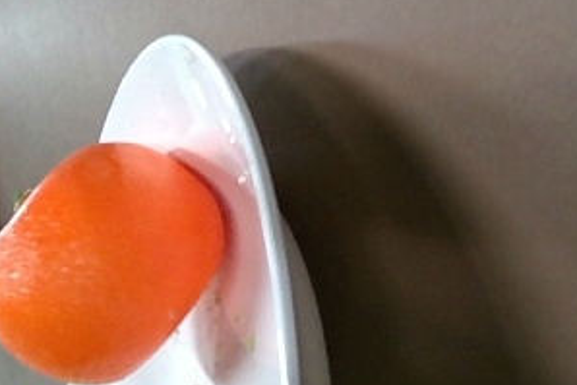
Suppose a robot must pull the orange located at 111,250, not push it, so it lines up with the image centre. Which side of the orange located at 111,250 should the gripper hold, right or left?
A. left B. right
B. right
Would you be wrong to say the orange located at 111,250 is in neither the centre nor the right of the picture?
A. yes B. no
B. no
